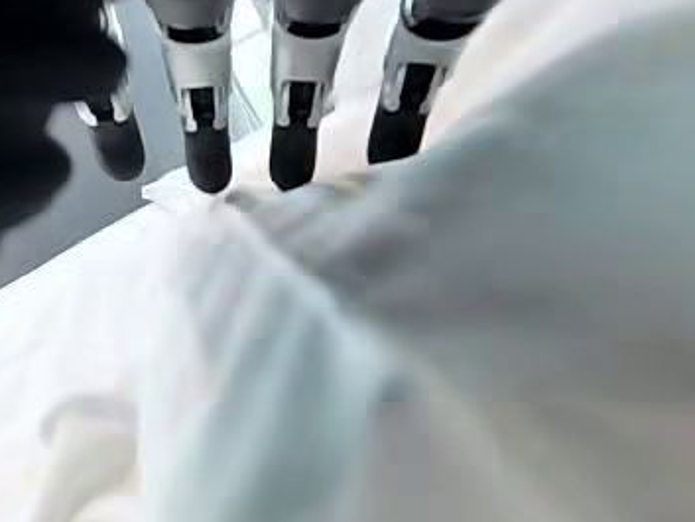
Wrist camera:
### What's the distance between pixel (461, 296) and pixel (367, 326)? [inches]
0.9 inches

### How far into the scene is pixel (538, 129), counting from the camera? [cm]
18.0 centimeters

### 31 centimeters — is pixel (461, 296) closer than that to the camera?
yes

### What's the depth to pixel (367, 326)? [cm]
14.7 centimeters

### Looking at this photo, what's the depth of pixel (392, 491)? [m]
0.123 meters

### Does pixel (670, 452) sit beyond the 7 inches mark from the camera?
no

